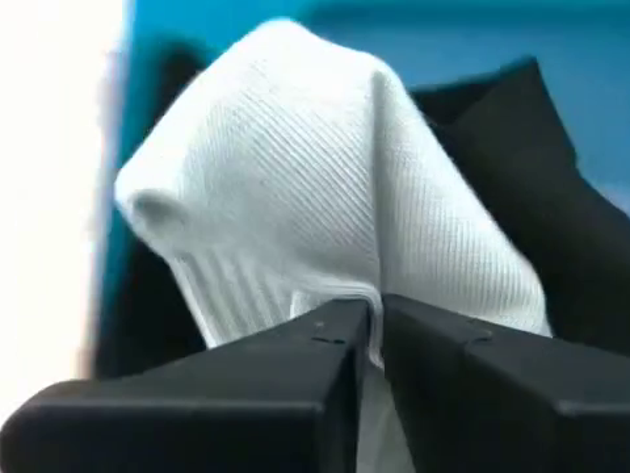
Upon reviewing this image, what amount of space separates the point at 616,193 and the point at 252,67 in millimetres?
107

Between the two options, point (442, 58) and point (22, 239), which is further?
point (22, 239)

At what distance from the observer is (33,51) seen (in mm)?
182

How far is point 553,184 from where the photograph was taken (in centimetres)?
10.6

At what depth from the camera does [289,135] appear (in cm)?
8.2

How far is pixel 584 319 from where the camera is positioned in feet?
0.34

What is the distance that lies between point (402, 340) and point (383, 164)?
36 mm

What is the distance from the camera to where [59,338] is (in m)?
0.18

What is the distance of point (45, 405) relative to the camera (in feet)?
0.11

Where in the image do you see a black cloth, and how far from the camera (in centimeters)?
(595, 237), 10.0 centimeters

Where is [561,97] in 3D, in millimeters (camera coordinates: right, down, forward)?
(73, -41, 122)

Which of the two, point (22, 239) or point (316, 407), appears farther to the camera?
point (22, 239)

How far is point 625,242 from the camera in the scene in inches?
3.92

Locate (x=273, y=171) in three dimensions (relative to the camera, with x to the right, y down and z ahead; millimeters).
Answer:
(-8, -13, 84)

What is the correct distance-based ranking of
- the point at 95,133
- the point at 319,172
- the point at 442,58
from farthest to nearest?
1. the point at 95,133
2. the point at 442,58
3. the point at 319,172

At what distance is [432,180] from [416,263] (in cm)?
1.8

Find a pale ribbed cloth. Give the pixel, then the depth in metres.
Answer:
(305, 171), 0.082 metres

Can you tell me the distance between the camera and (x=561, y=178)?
0.357 ft
